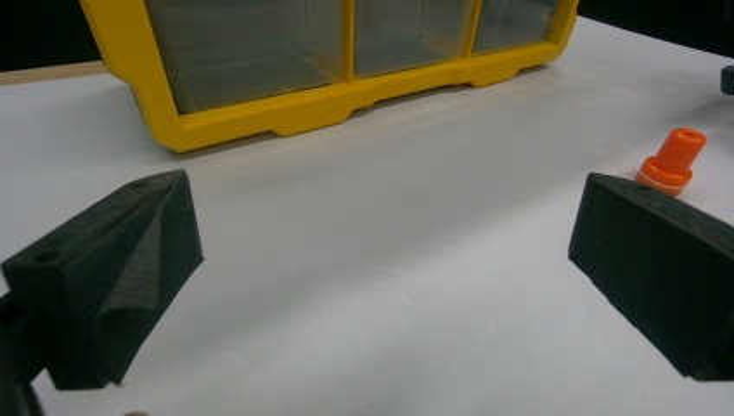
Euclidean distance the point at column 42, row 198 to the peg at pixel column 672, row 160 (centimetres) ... 36.6
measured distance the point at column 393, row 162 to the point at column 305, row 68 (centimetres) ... 8.8
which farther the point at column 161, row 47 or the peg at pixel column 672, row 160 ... peg at pixel column 672, row 160
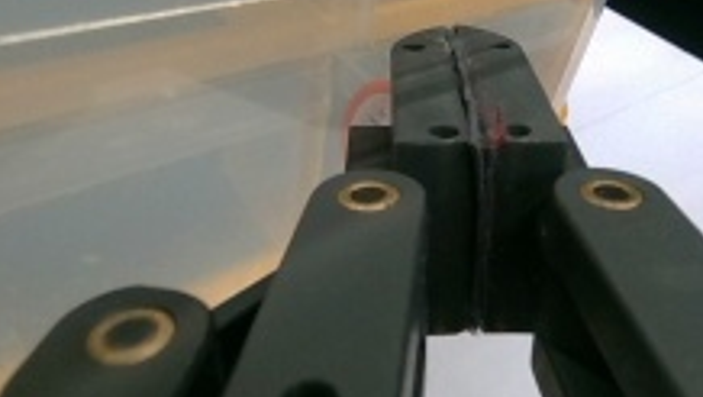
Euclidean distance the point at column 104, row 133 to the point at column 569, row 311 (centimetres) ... 13.0
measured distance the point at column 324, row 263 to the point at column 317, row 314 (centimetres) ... 0.8
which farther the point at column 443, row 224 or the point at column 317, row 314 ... point at column 443, row 224
